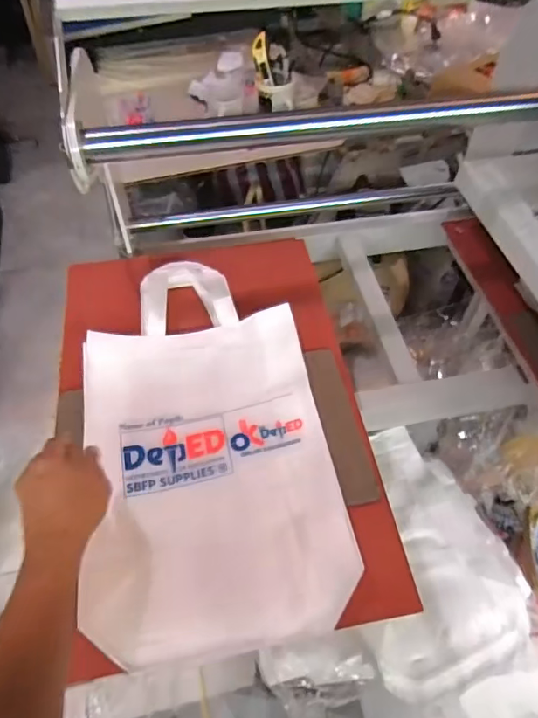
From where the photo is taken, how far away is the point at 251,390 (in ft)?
2.19

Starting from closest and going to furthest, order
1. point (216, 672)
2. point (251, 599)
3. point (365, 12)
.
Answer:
point (251, 599), point (216, 672), point (365, 12)

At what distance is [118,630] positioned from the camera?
47.5cm

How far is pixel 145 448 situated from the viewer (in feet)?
2.02

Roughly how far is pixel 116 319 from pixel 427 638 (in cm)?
72.3

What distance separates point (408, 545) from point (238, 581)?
18.94 inches

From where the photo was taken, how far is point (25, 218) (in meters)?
2.33

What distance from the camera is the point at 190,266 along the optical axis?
0.80 metres

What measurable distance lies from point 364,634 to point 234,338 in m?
0.53

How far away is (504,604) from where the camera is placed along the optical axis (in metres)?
0.82

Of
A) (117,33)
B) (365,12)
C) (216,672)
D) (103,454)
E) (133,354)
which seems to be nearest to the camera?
(103,454)

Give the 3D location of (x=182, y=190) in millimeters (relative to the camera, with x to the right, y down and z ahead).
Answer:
(-292, -571, 1664)

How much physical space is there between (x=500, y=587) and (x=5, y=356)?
66.71 inches

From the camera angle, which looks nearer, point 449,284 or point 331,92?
point 331,92

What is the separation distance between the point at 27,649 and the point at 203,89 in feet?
4.08

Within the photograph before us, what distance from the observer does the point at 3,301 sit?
190.6 centimetres

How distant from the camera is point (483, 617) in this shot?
0.81 metres

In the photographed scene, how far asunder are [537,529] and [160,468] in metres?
0.79

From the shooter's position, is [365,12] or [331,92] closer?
[331,92]

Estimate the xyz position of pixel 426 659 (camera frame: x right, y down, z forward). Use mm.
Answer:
(252, 479, 782)

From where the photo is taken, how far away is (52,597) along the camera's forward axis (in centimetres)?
38.9

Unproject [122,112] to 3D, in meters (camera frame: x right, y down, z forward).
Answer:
(-0.369, -0.622, 1.234)

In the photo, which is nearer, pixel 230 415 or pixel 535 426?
pixel 230 415
